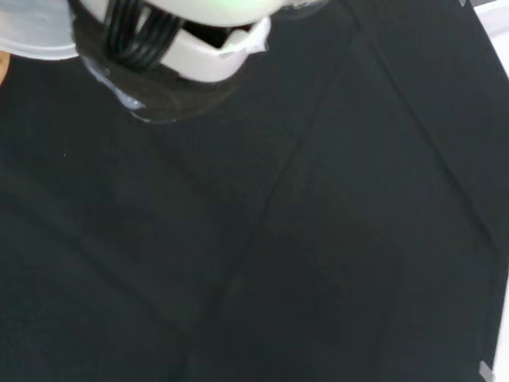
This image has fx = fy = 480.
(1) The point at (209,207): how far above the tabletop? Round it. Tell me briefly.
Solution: Its height is 0 in.
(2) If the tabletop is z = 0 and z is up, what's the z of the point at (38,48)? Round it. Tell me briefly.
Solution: It's 6 in up.
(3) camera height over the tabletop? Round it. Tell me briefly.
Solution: The camera is at 12 in.
